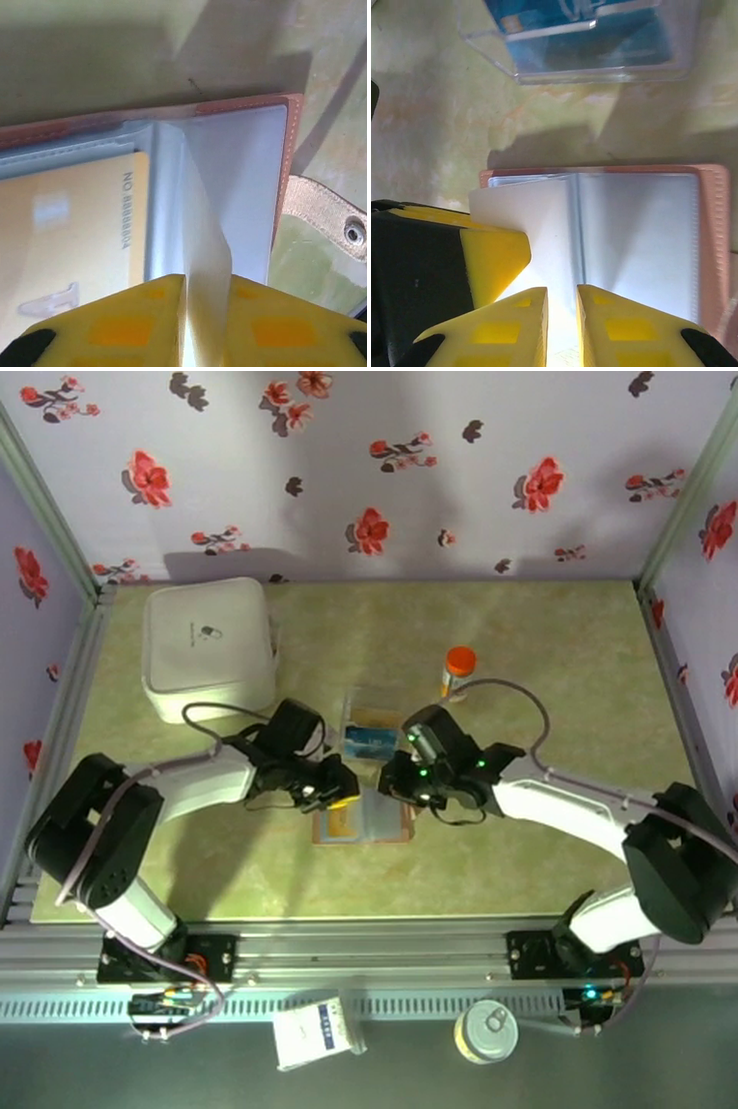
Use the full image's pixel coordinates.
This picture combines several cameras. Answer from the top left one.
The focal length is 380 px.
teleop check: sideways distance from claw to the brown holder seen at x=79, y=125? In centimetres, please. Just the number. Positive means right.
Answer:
-3.1
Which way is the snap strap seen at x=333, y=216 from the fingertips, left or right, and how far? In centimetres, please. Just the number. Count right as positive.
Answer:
5.8
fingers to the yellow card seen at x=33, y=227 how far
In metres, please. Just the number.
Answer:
0.042
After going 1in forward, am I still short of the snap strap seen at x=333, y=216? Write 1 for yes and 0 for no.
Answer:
1
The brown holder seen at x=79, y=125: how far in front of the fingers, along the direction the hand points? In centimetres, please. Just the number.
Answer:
1.9
